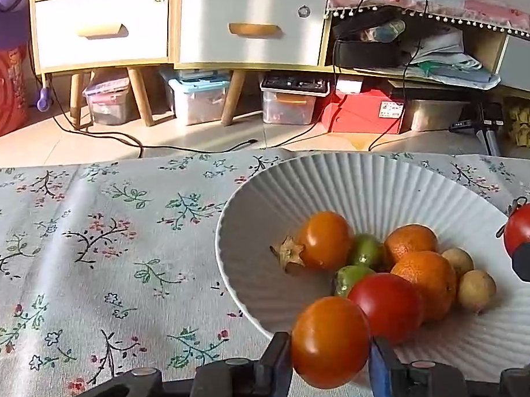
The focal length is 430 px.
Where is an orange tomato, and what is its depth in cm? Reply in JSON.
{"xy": [330, 341], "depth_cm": 13.5}
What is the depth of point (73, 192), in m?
0.304
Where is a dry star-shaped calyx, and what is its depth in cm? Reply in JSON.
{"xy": [291, 252], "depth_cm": 24.7}
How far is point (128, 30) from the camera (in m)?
0.862
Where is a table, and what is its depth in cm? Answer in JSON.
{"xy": [24, 267], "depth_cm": 23.5}
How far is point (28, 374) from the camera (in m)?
0.182
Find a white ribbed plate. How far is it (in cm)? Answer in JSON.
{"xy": [388, 192], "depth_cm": 31.9}
